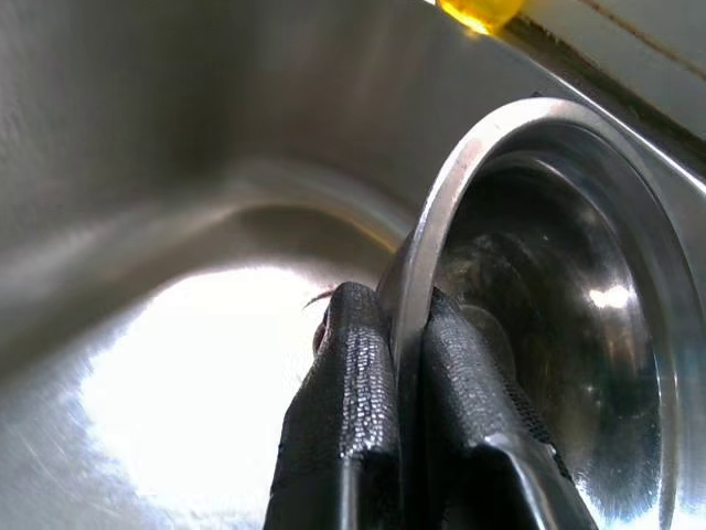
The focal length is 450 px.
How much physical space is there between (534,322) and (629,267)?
40 mm

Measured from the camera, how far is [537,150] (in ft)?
0.46

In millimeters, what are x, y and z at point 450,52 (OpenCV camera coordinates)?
(71, -151, 328)

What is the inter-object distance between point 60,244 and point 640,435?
33.7 centimetres

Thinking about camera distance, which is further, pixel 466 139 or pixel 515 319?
pixel 515 319

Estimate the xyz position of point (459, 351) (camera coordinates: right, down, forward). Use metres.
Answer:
(0.017, 0.015, 0.071)

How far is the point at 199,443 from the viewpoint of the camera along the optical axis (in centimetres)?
28.8

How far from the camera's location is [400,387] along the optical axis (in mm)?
75

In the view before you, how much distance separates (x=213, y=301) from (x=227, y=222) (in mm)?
73

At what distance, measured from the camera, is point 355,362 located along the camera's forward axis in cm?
6.7

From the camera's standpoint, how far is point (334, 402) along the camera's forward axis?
0.06m

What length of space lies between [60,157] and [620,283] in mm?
307

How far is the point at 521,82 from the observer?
316 millimetres

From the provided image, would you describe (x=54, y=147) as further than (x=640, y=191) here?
Yes

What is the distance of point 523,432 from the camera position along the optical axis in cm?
6.0

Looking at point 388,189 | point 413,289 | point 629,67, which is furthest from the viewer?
point 388,189

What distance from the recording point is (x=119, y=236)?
32.8 centimetres

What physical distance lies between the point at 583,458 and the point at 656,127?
0.870ft

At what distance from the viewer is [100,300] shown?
12.30 inches

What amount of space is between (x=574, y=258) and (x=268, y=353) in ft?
0.78

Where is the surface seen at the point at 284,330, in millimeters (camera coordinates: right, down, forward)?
(-54, 56, 354)

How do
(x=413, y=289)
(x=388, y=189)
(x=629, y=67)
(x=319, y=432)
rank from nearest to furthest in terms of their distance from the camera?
(x=319, y=432) < (x=413, y=289) < (x=629, y=67) < (x=388, y=189)

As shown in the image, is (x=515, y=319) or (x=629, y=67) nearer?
(x=515, y=319)
